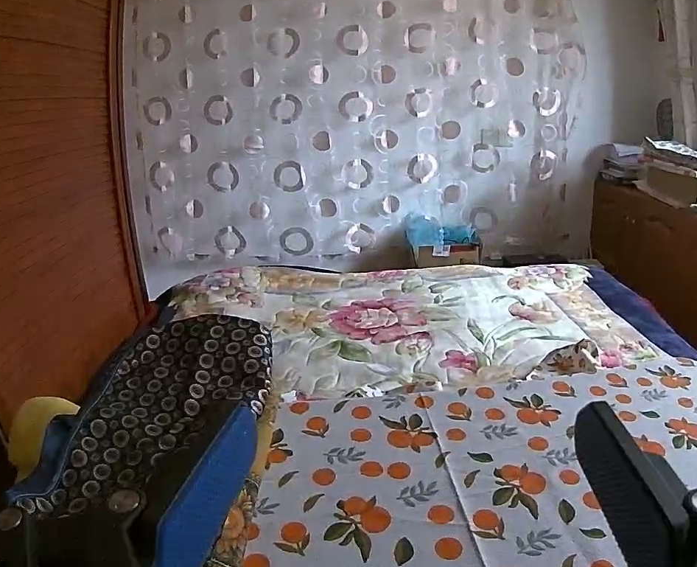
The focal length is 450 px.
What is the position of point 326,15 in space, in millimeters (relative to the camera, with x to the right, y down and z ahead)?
(-141, -1216, 1827)

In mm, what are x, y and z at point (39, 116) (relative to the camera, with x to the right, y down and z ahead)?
(-664, -344, 751)

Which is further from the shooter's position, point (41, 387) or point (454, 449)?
point (41, 387)

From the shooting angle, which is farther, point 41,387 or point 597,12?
point 597,12

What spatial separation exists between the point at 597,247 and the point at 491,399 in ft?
6.764

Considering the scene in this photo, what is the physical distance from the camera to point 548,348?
1.015 metres

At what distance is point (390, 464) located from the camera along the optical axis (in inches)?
14.80

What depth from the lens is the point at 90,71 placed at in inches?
36.68

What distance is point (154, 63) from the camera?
1.868 meters

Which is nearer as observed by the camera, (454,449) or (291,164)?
(454,449)

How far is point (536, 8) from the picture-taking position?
1794 mm

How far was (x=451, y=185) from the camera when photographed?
2119mm

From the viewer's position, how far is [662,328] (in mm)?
1057

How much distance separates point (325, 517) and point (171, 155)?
6.734 ft

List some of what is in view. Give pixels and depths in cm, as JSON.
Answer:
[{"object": "small box", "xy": [446, 251], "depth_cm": 198.8}, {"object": "floral quilt", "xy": [412, 318], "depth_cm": 123.1}, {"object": "orange-print cloth", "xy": [463, 532], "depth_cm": 29.8}]

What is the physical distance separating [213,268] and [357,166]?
2.826ft

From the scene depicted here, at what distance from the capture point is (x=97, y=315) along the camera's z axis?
101.8 centimetres

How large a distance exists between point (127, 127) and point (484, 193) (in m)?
1.791
